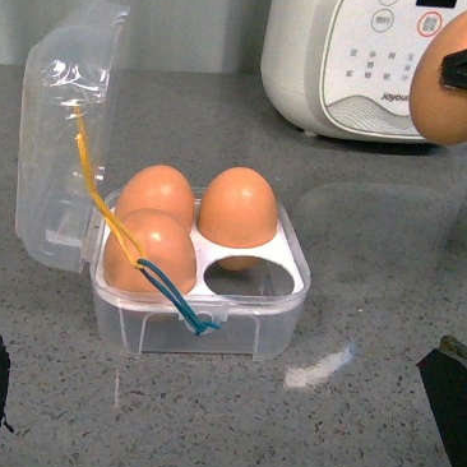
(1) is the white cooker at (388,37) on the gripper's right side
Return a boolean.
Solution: True
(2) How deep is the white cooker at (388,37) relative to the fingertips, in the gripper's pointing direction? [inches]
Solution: 13.8 in.
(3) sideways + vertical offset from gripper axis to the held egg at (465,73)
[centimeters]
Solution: 10.7 cm to the right / 3.0 cm up.
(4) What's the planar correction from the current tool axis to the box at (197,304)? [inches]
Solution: 0.1 in to the right / 2.4 in down.
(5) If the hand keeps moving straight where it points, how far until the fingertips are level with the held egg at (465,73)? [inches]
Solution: 5.0 in.
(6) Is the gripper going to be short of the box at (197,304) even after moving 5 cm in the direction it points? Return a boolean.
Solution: True
